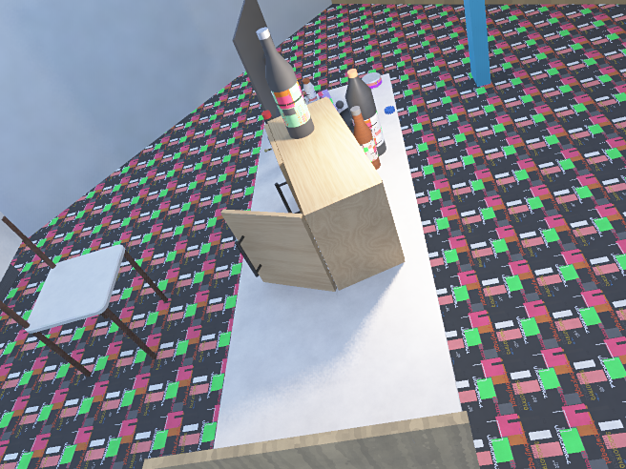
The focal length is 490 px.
Estimate the camera's range to the bottle at 366,108.
I'd say 5.1 ft.

How far off is the spot at 166,440 from whoever took this picture?
7.2 ft, roughly.

Depth to the spot at 321,145, please.
I'd say 4.4 ft.

